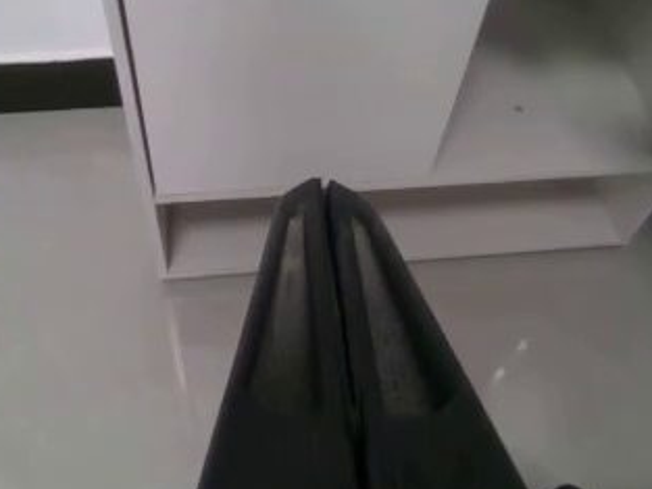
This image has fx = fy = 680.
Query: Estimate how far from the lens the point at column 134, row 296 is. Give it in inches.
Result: Somewhere near 24.0 inches.
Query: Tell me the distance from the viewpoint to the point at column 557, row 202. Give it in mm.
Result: Around 706 millimeters.
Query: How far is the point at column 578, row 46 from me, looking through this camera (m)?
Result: 0.650 meters, roughly.
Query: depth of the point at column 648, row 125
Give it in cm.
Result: Depth: 60.2 centimeters.
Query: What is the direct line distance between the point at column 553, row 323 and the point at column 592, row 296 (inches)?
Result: Straight line: 2.1 inches.
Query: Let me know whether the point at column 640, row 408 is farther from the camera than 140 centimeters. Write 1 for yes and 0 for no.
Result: 0
